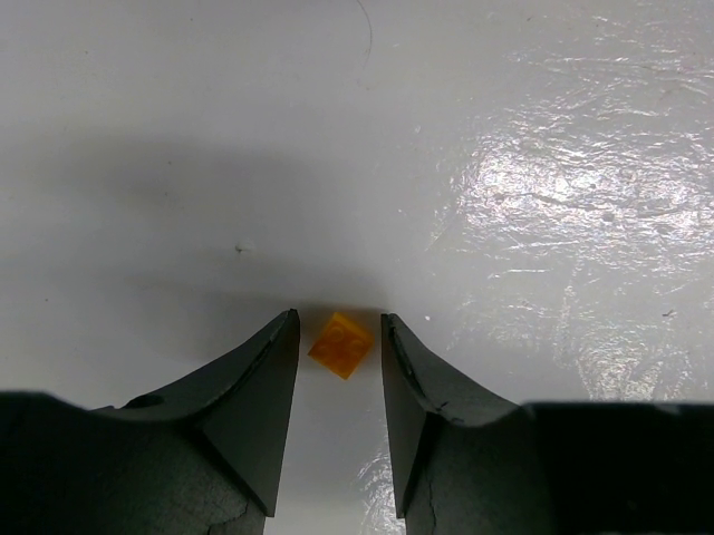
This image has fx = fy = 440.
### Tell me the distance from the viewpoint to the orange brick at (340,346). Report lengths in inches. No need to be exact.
6

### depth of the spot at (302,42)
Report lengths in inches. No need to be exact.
6

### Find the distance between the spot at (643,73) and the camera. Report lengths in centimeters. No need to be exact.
14

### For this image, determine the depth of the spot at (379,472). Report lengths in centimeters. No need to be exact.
15

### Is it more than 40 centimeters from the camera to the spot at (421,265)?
no

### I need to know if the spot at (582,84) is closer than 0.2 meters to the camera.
yes

